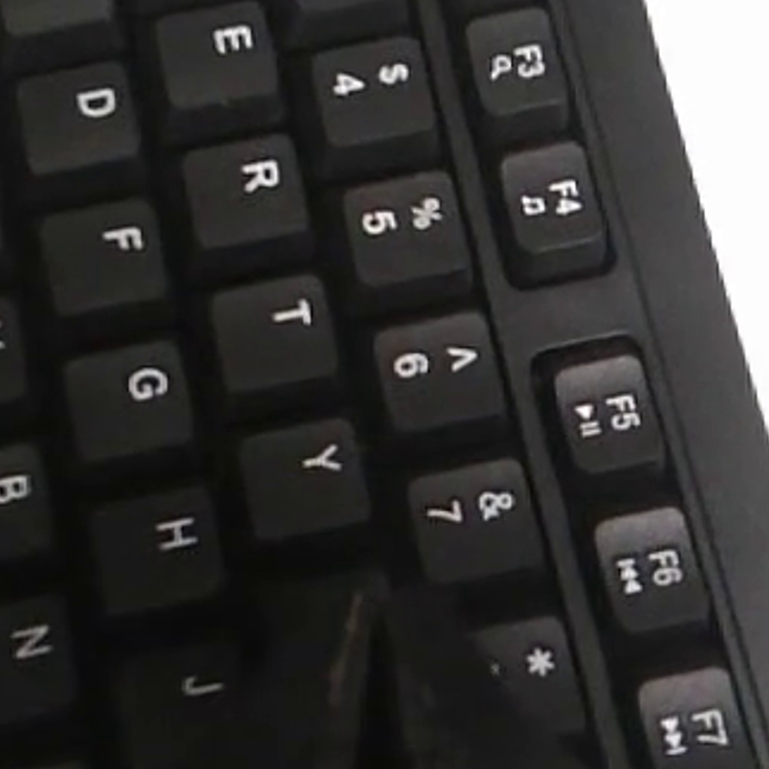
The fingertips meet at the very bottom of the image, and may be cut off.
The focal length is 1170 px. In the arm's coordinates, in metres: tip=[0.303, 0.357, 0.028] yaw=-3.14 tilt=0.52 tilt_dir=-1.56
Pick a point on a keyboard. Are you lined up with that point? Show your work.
Keyboard: pixel (142, 259)
Going straight down, the gripper lands at: (371, 716)
Offset right in the picture ≈ -0.030 m
Offset up in the picture ≈ 0.055 m
Picture right, in the arm's axes = (cos(yaw), sin(yaw)) = (cos(-3.14), sin(-3.14)) = (-1.000, -0.002)
Picture up, in the arm's axes = (-sin(yaw), cos(yaw)) = (0.002, -1.000)
Move = offset right × picture right + offset up × picture up = -0.030 × (-1.000, -0.002) + 0.055 × (0.002, -1.000) = (0.030, -0.055) m
Target = tip + move = (0.303, 0.357) + (0.030, -0.055) = (0.333, 0.302) m
Distance to move = √(0.030² + (-0.055)²) = 0.063 m
Lined up (within 0.02 m)? 0.063 ≥ 0.02, so no
